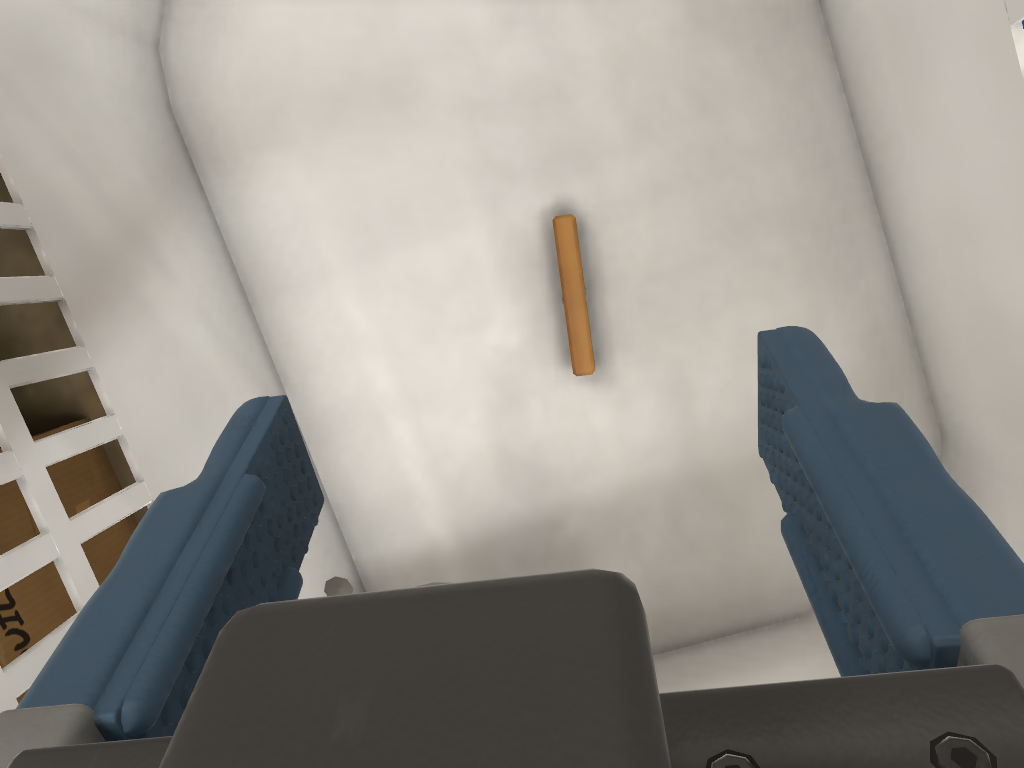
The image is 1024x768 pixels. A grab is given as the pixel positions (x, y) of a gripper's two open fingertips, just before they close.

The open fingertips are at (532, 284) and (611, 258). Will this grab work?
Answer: Yes

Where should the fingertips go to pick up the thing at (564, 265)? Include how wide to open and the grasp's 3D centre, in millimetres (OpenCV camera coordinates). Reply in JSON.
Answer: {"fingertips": [[538, 298], [610, 288]], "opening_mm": 33, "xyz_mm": [29, -41, 351]}

